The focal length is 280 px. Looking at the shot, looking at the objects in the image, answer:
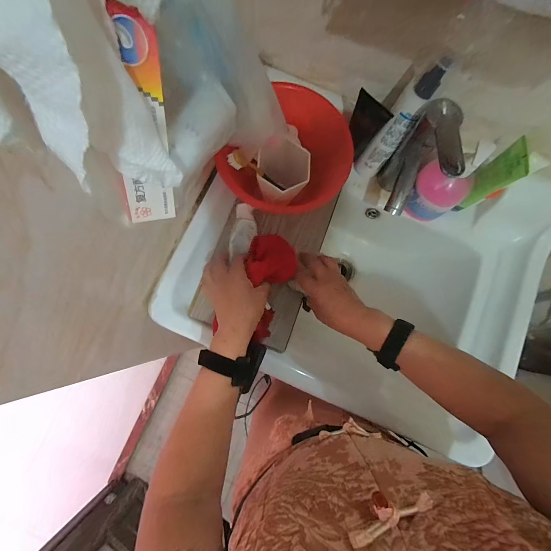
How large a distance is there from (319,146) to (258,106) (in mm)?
184

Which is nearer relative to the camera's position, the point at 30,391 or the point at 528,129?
the point at 30,391

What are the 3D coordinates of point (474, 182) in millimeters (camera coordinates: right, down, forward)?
(324, -152, 449)

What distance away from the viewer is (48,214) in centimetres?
23.4

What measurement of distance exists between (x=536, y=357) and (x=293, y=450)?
114.7cm

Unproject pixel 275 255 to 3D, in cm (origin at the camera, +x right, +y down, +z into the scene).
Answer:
(0.0, -3.1, 42.0)

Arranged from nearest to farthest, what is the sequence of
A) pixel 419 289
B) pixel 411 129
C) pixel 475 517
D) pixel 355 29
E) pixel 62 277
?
pixel 475 517
pixel 62 277
pixel 355 29
pixel 411 129
pixel 419 289

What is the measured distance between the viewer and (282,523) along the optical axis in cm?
21.4

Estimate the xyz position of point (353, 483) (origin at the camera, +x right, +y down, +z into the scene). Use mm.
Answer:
(71, 190, 251)

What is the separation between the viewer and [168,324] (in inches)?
17.66

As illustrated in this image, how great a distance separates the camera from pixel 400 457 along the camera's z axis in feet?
0.912

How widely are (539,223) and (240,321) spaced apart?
0.510 meters

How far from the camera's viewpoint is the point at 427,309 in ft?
1.766

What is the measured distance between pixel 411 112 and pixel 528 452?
16.74 inches

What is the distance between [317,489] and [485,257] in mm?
479

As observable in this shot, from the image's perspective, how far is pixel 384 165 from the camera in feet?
1.656

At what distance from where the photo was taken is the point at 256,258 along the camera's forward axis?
1.347ft

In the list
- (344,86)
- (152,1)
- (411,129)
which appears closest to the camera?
(152,1)

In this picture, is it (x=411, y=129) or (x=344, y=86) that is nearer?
(x=411, y=129)

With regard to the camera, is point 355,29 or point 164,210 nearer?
point 164,210

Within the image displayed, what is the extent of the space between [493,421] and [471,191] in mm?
352

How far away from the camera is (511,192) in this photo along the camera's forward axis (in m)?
0.460

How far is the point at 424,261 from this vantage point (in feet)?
1.769
